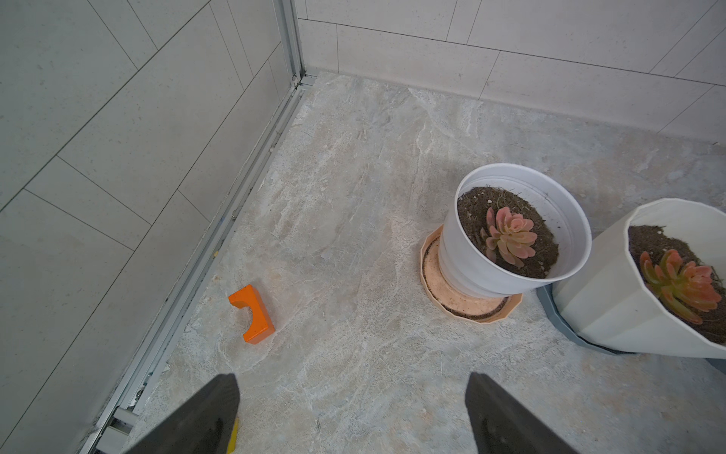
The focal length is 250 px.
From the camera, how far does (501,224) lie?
0.271m

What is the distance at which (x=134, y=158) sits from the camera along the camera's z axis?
0.293 metres

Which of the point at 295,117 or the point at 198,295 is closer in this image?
the point at 198,295

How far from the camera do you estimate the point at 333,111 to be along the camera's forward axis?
0.493 meters

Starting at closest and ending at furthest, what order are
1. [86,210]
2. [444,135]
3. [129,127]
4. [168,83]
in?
[86,210] → [129,127] → [168,83] → [444,135]

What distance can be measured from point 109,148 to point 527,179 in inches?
17.85

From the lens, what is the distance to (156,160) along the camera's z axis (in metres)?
0.318

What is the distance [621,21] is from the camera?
0.383m

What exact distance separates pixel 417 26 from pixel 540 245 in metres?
0.416

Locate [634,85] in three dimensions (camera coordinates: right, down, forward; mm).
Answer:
(492, -251, 443)

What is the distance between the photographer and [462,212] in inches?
11.30

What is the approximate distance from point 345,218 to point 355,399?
0.741 feet

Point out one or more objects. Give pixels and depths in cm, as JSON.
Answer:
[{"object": "peach saucer", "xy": [452, 300], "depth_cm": 33.5}, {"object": "grey saucer", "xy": [558, 318], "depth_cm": 31.3}]

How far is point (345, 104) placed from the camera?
50.0cm

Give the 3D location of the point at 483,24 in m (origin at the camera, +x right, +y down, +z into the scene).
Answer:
(0.221, -0.340, 0.429)

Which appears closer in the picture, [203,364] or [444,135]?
[203,364]

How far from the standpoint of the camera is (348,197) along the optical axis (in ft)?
1.335

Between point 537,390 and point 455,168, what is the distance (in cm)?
31.1
